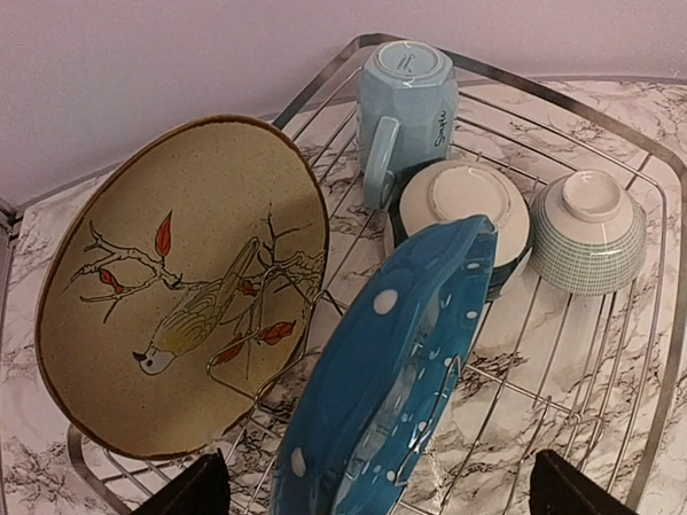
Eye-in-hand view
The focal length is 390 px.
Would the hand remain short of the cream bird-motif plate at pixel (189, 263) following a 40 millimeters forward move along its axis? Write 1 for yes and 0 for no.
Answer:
1
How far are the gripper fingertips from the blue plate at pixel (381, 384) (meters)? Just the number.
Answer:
0.026
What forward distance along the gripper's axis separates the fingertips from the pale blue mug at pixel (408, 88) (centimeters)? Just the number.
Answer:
20.3
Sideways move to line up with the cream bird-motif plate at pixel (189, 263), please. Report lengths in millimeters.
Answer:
98 left
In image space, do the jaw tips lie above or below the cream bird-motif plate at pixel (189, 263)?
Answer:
below
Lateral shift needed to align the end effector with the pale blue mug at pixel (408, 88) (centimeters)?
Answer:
2.1 right
